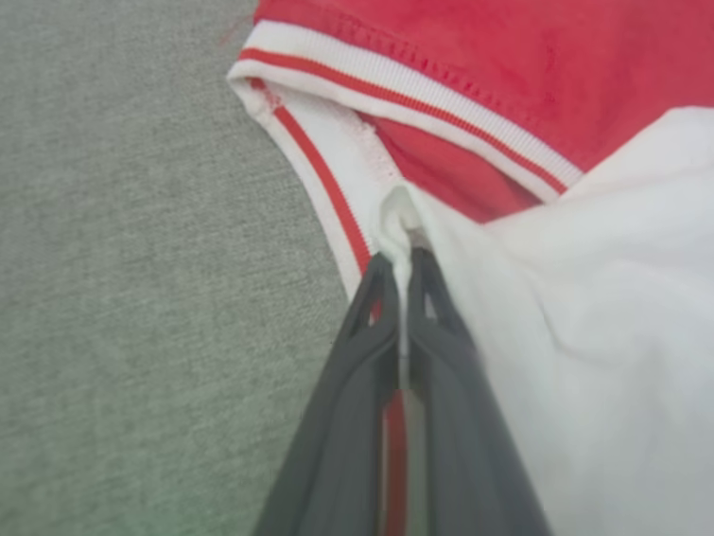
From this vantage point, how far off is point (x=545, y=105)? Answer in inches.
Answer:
4.6
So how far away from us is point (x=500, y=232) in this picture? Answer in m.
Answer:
0.101
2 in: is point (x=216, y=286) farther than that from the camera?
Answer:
yes
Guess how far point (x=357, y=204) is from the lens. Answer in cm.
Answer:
11.6
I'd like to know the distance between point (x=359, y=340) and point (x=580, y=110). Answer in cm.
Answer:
8.8
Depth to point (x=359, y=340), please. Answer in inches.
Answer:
3.2
